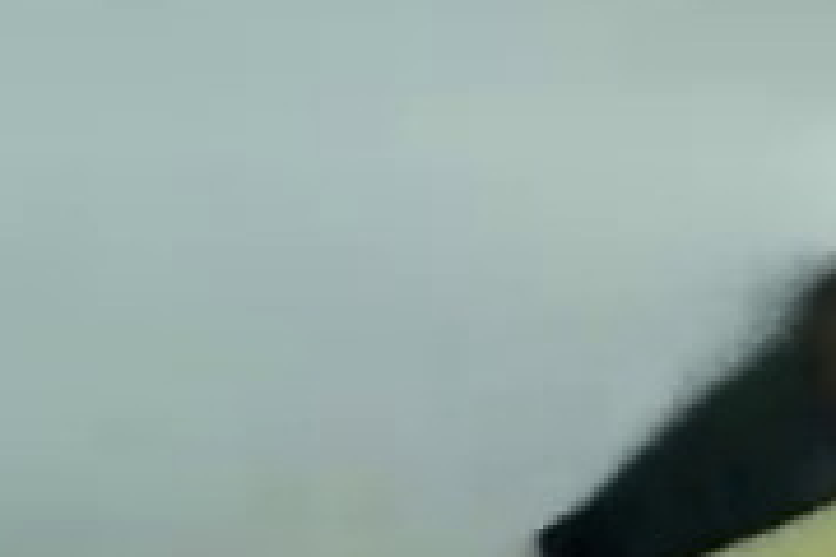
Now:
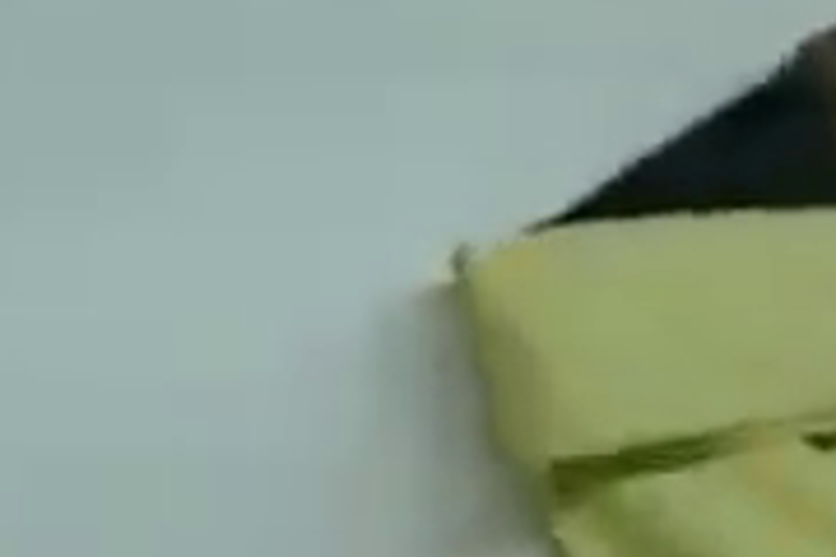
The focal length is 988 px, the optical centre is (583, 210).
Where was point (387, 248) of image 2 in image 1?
[405, 476]
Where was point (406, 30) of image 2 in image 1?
[476, 172]
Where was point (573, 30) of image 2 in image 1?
[640, 184]
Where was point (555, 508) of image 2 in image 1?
out of view
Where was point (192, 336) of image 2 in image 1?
out of view
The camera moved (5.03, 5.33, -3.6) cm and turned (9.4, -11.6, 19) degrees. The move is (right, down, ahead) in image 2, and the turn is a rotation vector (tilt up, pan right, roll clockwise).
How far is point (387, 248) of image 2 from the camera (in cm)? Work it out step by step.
Same point in image 1: (405, 476)
Lens distortion: too large to triangulate
Estimated depth ~ 16.1 cm
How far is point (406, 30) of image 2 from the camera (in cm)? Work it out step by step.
Same point in image 1: (476, 172)
Lens distortion: small
Without the rotation = (476, 172) rotated by (-9.4, 11.6, -19) degrees = (694, 336)
Parallax in y = 336 - 30 = 306 px
Pixels from centre = 336 - 210 = 126 px
Depth = (focal length * move down - pixels from centre * move ahead) / parallax = (988 * 5.33 - 126 * (-3.6)) / 306 = (5266.04 - (-453.6)) / 306 = 5719.64 / 306 = 18.7 cm
